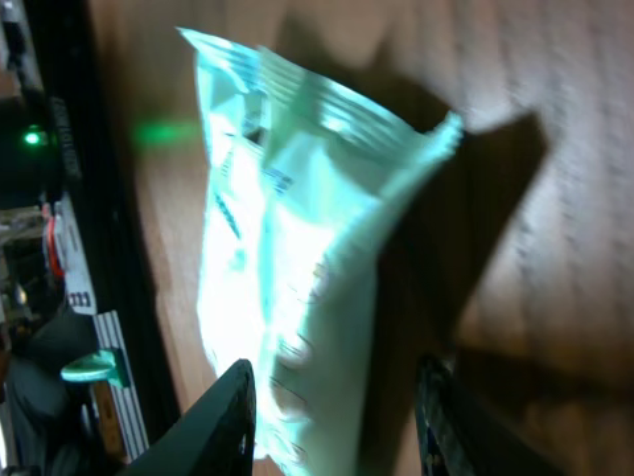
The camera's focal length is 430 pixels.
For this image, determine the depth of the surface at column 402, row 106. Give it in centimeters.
The depth is 9.4 centimeters.

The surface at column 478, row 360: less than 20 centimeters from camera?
yes

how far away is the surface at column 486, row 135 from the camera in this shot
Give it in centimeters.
Approximately 8.1 centimeters.

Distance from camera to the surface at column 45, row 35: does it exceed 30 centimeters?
no

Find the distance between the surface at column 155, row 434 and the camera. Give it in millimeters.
About 251 millimeters.

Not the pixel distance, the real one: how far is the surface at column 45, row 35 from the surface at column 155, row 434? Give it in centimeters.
About 23.2 centimeters.

